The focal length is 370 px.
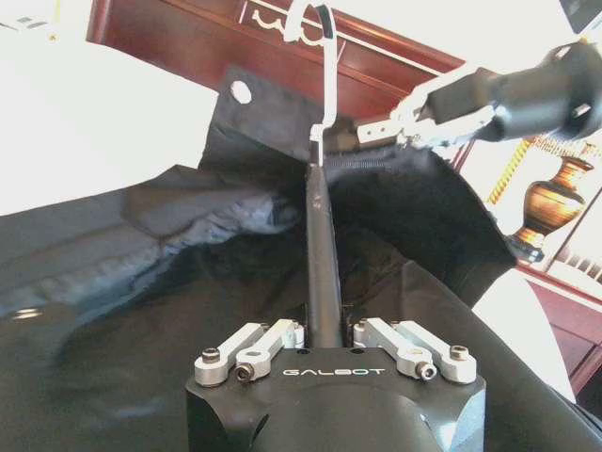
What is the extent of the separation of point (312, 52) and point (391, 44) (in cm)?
34.7

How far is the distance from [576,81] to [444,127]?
0.092m

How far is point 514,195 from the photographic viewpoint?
1661 millimetres

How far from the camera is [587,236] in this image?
1.629 meters

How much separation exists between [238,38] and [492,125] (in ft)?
5.676

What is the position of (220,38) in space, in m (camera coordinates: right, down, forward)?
(-0.384, -0.902, 1.733)

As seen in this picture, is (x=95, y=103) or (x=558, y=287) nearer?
(x=95, y=103)

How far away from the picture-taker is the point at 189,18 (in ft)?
5.704

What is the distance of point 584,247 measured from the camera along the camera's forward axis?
164.1cm

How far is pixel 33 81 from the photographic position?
32.91 inches

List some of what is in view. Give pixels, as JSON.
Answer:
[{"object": "dark hanger bar", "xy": [320, 254]}]

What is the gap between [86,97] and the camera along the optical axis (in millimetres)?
819

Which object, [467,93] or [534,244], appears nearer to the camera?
[467,93]

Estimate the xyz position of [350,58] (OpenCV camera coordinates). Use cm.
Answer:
(21.3, -76.1, 164.1)

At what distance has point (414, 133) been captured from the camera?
24.9cm

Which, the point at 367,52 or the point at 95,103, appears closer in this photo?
the point at 95,103

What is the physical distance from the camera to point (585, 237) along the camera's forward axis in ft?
5.342

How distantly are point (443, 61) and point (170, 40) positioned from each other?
127.4 cm
